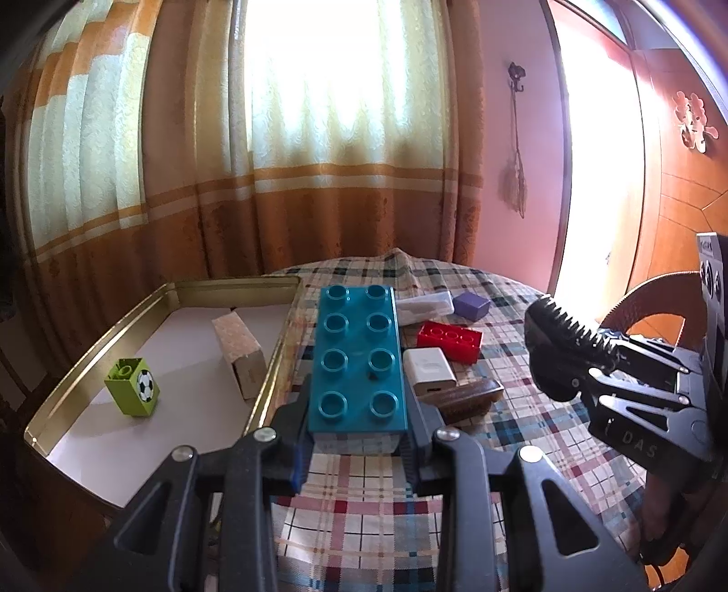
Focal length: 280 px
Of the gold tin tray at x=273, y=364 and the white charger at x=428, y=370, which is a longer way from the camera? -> The white charger lies farther out.
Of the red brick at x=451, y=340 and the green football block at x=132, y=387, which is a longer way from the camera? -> The red brick lies farther out.
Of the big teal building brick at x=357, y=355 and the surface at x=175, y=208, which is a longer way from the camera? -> The surface at x=175, y=208 lies farther out.
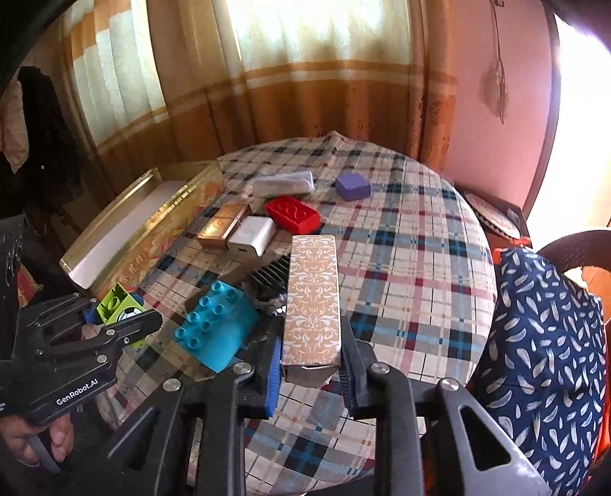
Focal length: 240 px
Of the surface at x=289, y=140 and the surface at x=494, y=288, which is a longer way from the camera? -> The surface at x=289, y=140 lies farther out.
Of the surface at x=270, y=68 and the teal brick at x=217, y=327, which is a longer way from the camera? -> The surface at x=270, y=68 lies farther out.
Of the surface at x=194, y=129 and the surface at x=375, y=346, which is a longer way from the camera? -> The surface at x=194, y=129 lies farther out.
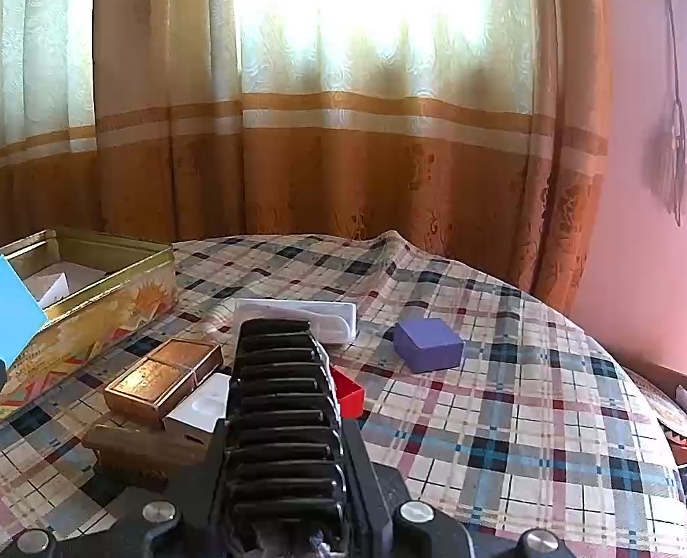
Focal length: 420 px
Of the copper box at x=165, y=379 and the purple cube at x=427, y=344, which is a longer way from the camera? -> The purple cube lies farther out.
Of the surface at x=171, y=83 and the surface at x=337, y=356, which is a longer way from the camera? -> The surface at x=171, y=83 lies farther out.
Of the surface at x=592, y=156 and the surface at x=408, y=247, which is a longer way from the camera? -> The surface at x=592, y=156 lies farther out.
